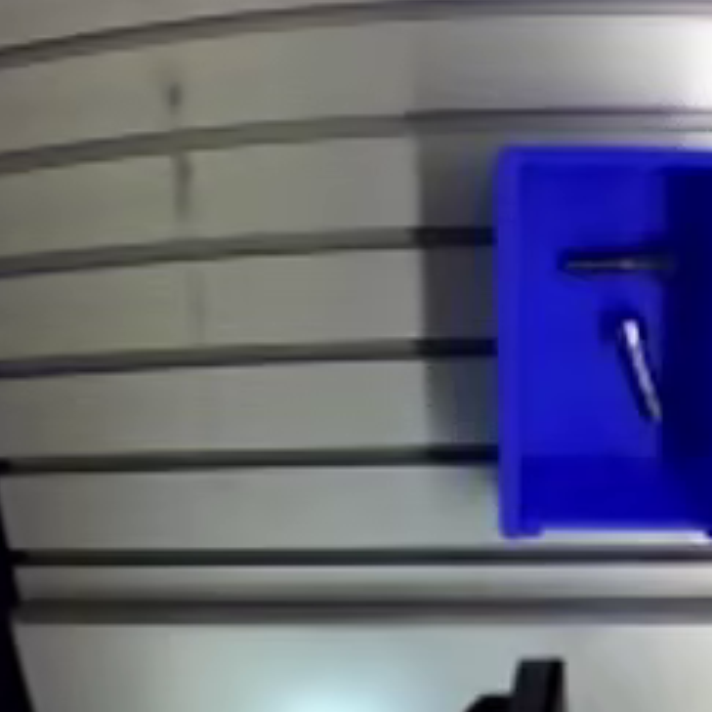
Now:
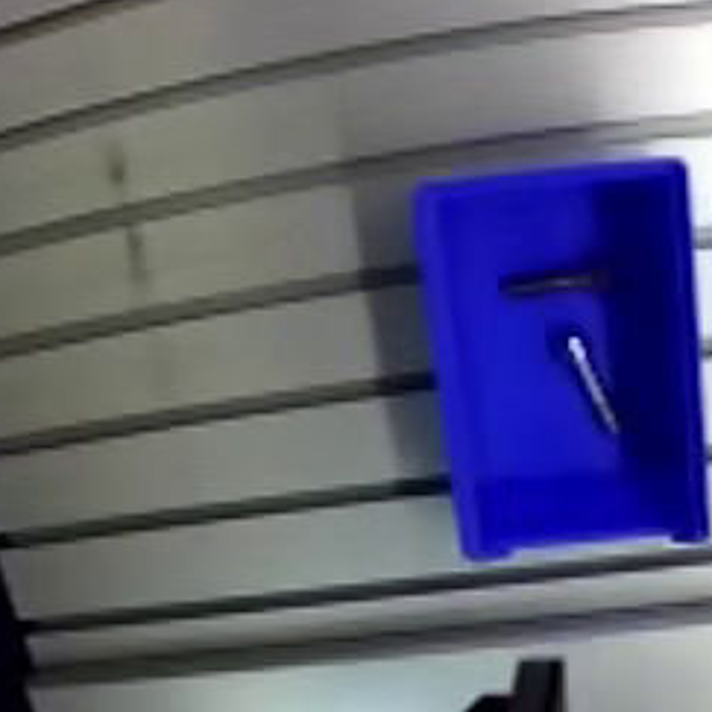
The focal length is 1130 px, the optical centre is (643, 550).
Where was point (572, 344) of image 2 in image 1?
[627, 327]
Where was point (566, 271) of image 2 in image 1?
[632, 252]
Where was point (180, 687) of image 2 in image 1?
[174, 635]
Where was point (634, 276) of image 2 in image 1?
[698, 267]
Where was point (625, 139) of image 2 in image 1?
[708, 128]
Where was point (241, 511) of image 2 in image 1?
[260, 461]
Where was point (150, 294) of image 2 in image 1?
[191, 227]
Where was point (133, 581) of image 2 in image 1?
[137, 522]
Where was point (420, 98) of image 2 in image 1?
[502, 58]
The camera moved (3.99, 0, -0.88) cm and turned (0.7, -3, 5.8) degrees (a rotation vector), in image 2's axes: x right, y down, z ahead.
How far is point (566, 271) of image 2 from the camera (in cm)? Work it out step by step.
In image 1: (632, 252)
Lens distortion: too large to triangulate
Depth ~ 47.9 cm
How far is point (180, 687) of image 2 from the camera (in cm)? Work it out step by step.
In image 1: (174, 635)
Lens distortion: too large to triangulate
Depth ~ 54.4 cm
